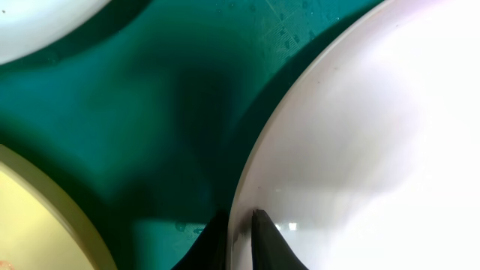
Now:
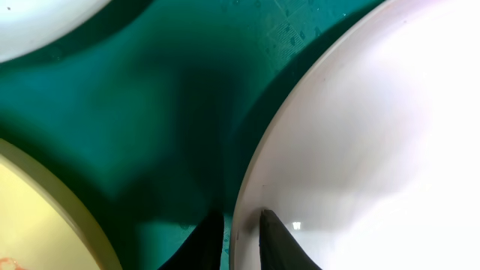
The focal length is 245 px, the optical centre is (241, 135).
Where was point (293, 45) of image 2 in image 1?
[288, 48]
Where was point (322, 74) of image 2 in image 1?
[316, 77]
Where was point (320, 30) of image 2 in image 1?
[314, 33]
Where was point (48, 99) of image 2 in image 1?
[43, 102]
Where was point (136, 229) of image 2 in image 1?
[132, 231]
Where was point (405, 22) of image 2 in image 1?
[397, 25]
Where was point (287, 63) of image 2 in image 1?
[282, 66]
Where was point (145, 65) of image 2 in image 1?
[141, 68]
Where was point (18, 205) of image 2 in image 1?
[13, 208]
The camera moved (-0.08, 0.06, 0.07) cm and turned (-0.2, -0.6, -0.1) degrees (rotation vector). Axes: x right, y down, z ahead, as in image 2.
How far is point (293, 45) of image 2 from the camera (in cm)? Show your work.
Match in image 1: (288, 48)
Lens distortion: small
Without the rotation = (288, 48) rotated by (0.2, 0.6, 0.1) degrees = (291, 47)
Shift in x = 291 - 293 = -2 px, too small to triangulate
Estimated depth ~ 8.6 cm
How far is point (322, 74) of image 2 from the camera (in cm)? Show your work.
Match in image 1: (316, 77)
Lens distortion: small
Without the rotation = (316, 77) rotated by (0.2, 0.6, 0.1) degrees = (319, 76)
Shift in x = 319 - 322 = -3 px, too small to triangulate
Estimated depth ~ 8.6 cm
